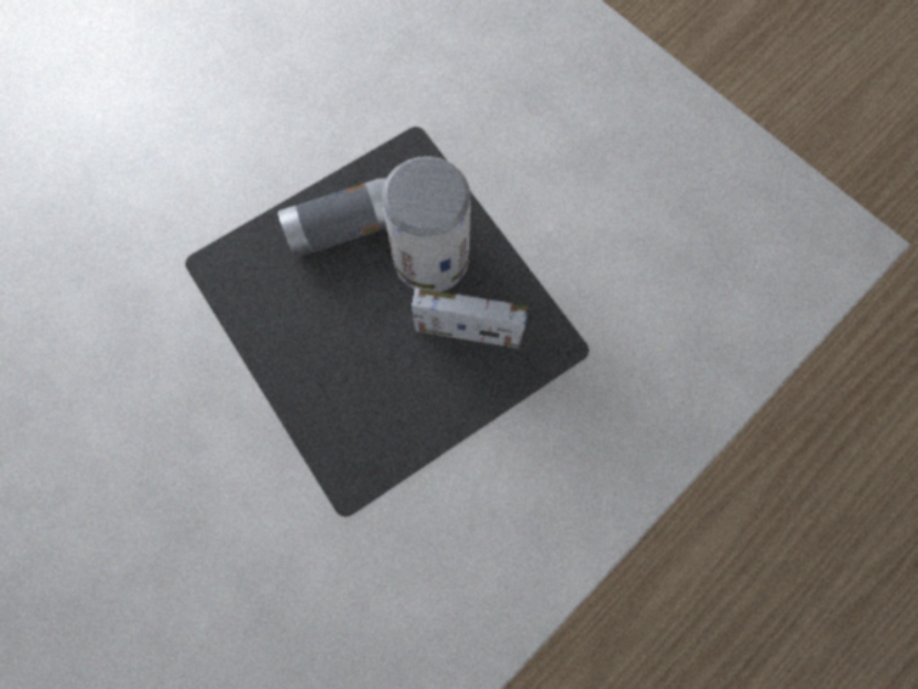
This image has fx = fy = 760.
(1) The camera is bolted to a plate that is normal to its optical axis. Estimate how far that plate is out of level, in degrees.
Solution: 18 deg
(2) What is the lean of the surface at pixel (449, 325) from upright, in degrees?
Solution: 0 deg
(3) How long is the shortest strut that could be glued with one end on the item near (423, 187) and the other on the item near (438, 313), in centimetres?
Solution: 1.9 cm
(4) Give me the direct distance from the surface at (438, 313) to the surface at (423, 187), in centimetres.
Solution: 10.1 cm
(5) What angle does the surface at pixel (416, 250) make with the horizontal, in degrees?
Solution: 90 deg
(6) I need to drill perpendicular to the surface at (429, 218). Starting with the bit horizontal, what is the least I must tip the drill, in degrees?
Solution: 90 deg
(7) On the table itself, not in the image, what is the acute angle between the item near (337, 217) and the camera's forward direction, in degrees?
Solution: 69 deg
